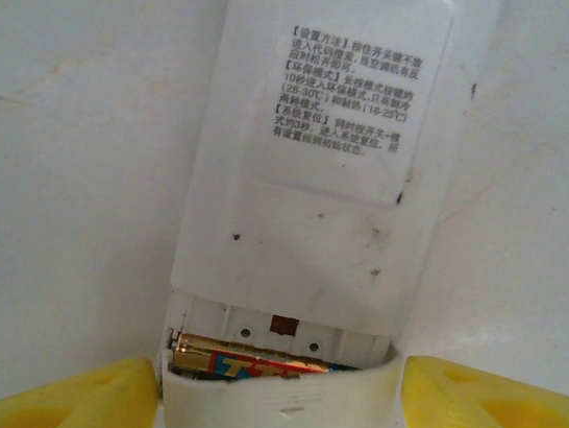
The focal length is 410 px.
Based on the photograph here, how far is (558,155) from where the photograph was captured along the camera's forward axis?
0.11 meters

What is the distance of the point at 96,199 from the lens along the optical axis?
9.6 cm

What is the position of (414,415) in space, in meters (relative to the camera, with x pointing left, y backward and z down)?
(-0.028, -0.087, 0.043)

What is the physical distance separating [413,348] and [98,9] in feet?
0.37

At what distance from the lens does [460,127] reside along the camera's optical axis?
0.09 m

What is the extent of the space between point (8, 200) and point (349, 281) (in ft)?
0.27

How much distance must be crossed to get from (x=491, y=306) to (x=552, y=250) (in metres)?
0.02

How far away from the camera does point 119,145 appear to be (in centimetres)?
9.4

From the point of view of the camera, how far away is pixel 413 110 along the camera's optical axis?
0.08m

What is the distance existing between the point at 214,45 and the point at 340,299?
6.3cm

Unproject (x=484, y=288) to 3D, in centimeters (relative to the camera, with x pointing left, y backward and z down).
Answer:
(-5.3, -10.9, 2.0)

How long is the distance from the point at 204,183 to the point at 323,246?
0.091 feet

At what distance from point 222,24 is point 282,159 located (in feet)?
0.12

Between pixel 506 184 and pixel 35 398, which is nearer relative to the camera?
pixel 35 398

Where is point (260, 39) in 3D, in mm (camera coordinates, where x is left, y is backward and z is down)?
(5, -78, -33)

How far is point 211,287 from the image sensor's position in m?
0.08

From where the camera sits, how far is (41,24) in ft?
0.29

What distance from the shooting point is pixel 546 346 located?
11.3 centimetres

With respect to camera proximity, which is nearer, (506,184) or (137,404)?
(137,404)

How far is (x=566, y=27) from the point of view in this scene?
101 mm
